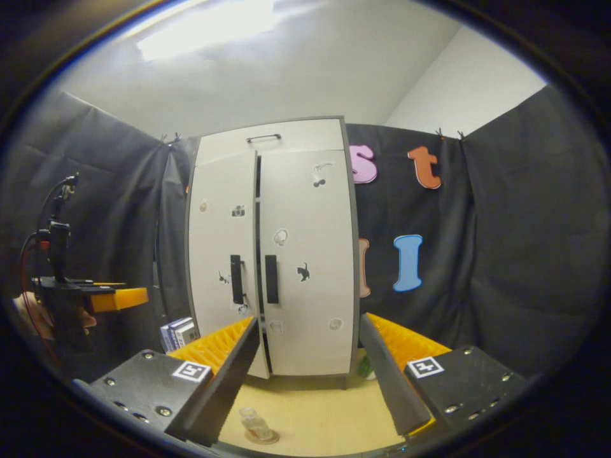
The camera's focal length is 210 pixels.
The estimated depth of the point at (323, 111) from the camera is 242 cm.
The difference in camera distance, the point at (440, 187) minus the point at (268, 248), is 40 cm.
Seen from the camera, the point at (312, 313) lies at a depth of 53 cm.
The range from the camera to the point at (408, 375) is 6 cm.
The distance from the camera to the point at (209, 348) is 9 cm.
The point at (268, 278) appears at a camera distance of 49 cm.
